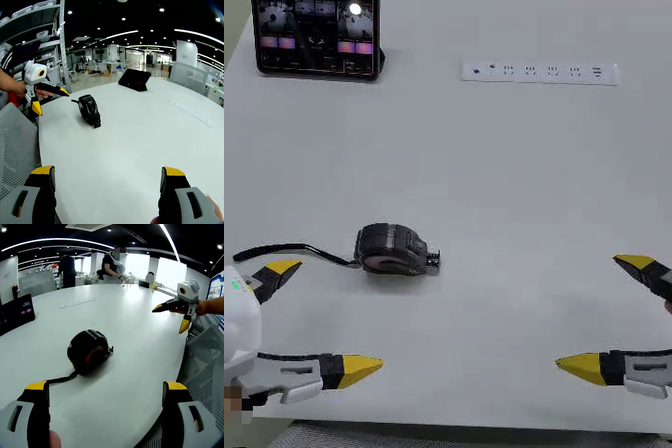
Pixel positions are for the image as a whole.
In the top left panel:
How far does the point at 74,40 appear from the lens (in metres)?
3.988

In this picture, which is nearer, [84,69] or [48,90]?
[48,90]

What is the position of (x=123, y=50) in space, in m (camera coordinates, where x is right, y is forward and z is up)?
(0.730, 5.019, 3.638)

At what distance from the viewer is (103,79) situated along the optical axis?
3531 mm

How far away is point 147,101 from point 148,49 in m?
6.153

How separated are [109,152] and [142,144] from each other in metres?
0.088

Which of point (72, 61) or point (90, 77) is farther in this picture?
point (72, 61)

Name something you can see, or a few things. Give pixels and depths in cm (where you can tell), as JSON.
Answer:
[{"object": "mesh chair", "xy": [4, 154]}, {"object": "tape measure", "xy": [89, 109], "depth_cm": 28.9}]

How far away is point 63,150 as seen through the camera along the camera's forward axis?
0.221 m

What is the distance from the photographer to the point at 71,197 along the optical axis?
0.122 meters

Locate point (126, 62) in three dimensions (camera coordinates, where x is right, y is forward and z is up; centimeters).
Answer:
(82.7, 495.1, 275.6)

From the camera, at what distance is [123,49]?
4993 mm

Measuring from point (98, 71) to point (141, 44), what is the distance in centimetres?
324.6

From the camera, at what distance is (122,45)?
494.1cm

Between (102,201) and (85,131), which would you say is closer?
(102,201)

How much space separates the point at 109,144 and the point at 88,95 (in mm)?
166

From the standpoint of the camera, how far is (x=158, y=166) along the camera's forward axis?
0.179 meters

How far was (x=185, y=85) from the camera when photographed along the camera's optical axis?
0.867 meters
